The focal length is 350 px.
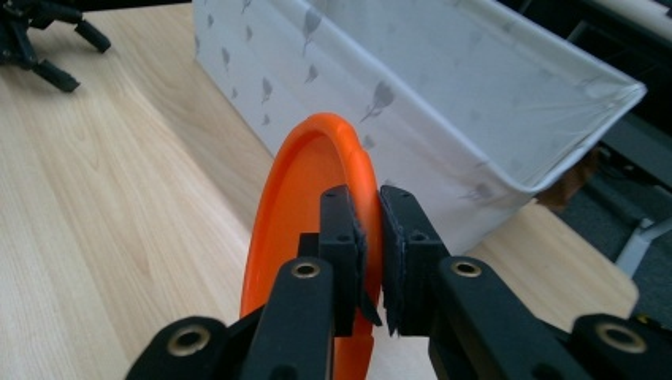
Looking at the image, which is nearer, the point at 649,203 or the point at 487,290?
the point at 487,290

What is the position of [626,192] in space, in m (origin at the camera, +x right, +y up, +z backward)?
(1.427, -0.013, -1.674)

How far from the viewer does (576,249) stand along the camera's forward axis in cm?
45.2

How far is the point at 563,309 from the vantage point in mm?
390

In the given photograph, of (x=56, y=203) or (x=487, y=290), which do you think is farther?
(x=56, y=203)

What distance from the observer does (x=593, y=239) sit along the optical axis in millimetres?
1434

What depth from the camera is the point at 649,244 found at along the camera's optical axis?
4.687 feet

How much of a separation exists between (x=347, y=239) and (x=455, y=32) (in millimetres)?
483

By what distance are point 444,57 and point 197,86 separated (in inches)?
14.06

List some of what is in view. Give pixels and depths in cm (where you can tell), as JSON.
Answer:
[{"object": "orange plate", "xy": [309, 190]}, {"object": "white bin", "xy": [442, 87], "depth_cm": 51.9}]

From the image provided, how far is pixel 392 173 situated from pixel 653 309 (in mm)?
1568

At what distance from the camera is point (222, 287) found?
0.320 m

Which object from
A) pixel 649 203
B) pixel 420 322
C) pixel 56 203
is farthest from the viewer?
pixel 649 203

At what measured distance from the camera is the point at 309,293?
0.064 m

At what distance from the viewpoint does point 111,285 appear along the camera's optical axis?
0.299 meters

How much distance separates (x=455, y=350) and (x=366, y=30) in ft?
1.971

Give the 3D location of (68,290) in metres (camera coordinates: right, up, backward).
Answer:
(-0.226, -0.086, -0.290)

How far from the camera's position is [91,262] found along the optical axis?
0.308m
